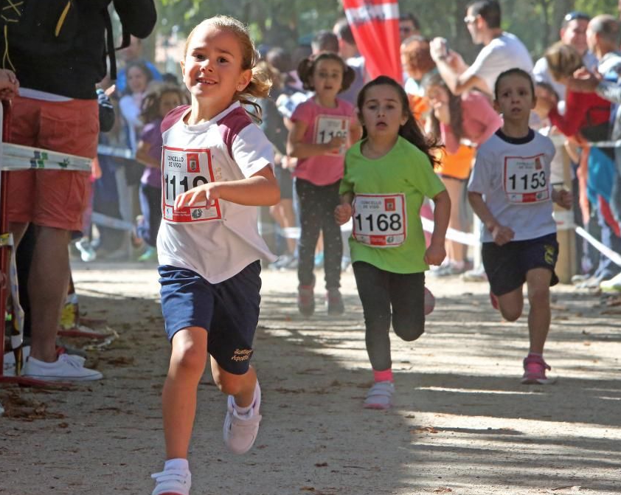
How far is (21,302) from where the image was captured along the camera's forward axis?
13.4m

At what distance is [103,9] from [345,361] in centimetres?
297

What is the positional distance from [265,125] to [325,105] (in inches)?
312

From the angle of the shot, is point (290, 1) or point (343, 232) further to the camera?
point (290, 1)

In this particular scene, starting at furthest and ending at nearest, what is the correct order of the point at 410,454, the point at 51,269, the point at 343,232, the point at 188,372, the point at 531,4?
the point at 531,4 > the point at 343,232 > the point at 51,269 > the point at 410,454 > the point at 188,372

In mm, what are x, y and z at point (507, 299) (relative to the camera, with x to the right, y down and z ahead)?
(1117, 297, 13598)

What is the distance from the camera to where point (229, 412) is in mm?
9077

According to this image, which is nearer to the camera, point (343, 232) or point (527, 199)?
point (527, 199)

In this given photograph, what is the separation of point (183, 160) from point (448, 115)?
47.9 feet

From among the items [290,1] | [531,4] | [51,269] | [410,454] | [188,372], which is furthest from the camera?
[531,4]

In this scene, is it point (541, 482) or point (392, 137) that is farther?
point (392, 137)

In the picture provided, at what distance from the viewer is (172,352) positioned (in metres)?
7.87

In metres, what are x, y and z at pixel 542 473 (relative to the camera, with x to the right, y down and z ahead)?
(0.85, 0.83, 8.78)

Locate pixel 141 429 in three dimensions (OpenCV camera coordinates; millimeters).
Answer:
(-711, 768, 10096)

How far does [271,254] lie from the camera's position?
8512mm

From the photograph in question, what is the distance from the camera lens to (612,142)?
2069 centimetres

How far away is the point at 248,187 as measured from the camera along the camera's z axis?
7.70 metres

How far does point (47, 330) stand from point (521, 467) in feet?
11.9

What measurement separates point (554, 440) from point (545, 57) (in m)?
11.7

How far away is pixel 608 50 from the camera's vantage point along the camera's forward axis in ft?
67.7

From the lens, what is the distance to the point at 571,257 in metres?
22.2

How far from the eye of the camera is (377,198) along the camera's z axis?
12.1 metres

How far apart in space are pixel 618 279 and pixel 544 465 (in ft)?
38.8
